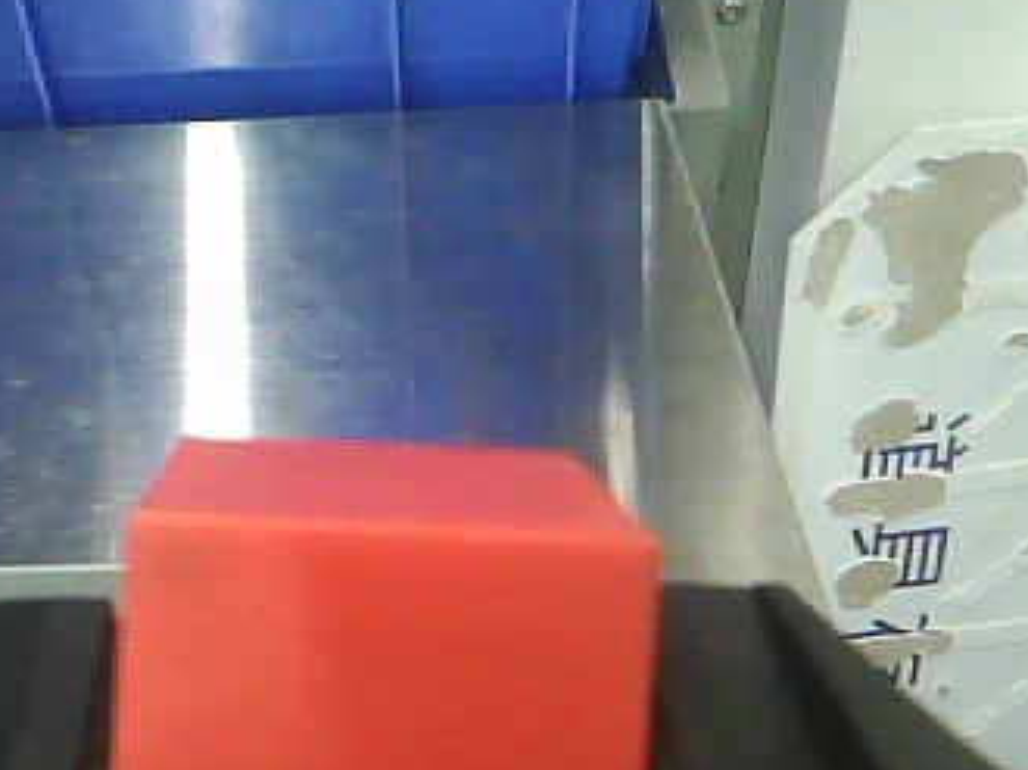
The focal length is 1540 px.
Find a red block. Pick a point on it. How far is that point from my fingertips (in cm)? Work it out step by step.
Where the fingertips would meet: pixel (368, 659), depth: about 12.0 cm
Red block: pixel (387, 643), depth: about 9.2 cm
Ahead = object depth - fingertip depth = 9.2 - 12.0 = -2.8 cm
Right of the fingertips: about 0.1 cm
Down from the fingertips: about -0.8 cm
Straight-line distance = sqrt(ahead^2 + right^2 + down^2) = sqrt((-2.8)^2 + 0.1^2 + (-0.8)^2) = 2.9 cm
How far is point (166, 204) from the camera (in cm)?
55.0
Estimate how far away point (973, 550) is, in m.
1.032
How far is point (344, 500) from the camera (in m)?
0.100
